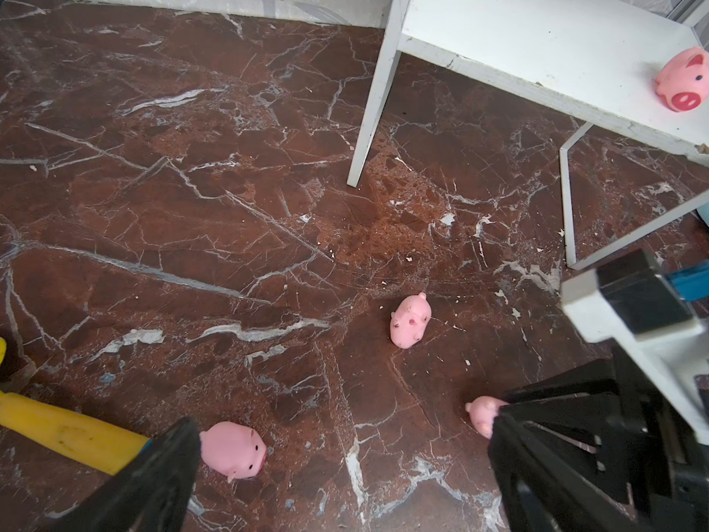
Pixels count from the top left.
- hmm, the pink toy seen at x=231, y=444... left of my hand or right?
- Left
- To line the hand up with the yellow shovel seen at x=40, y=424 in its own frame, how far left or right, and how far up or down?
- 203 mm to the left; 92 mm down
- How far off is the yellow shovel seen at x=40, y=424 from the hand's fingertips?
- 236 mm
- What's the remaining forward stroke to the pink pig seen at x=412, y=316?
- 158 mm
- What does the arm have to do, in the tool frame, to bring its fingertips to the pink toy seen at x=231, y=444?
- 79 mm to the left; 115 mm down; 77 mm forward
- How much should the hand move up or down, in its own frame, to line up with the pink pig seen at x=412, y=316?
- 72 mm down
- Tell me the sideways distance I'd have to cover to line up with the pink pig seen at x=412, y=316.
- 64 mm to the right
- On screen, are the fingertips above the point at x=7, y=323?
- No
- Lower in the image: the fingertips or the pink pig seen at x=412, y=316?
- The fingertips
